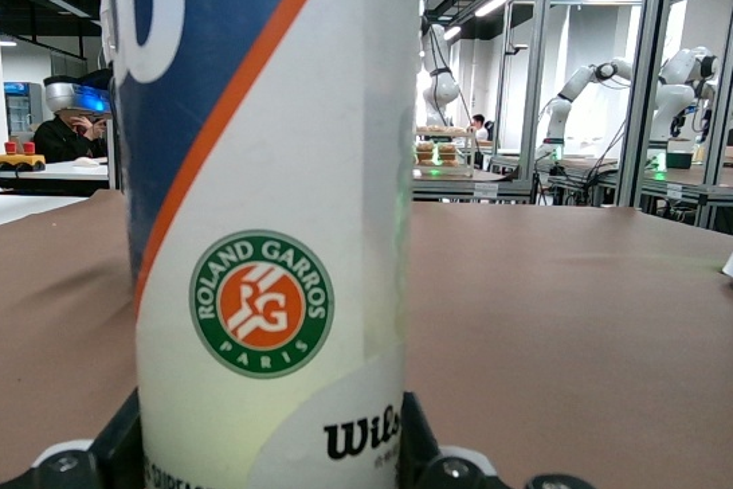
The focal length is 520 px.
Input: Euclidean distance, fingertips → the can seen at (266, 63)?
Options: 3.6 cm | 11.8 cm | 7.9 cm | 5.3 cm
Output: 11.8 cm
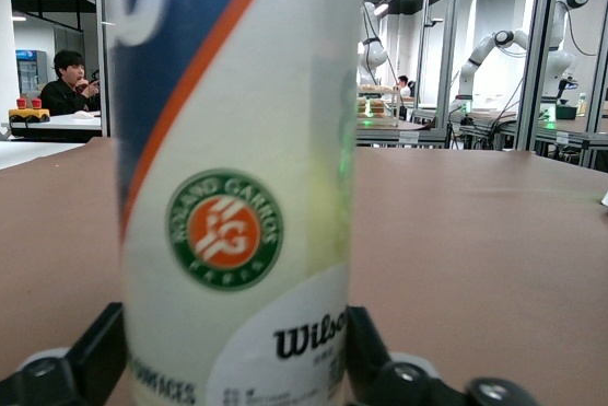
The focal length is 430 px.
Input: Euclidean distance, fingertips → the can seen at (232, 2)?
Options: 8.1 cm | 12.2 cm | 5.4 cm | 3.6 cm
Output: 12.2 cm
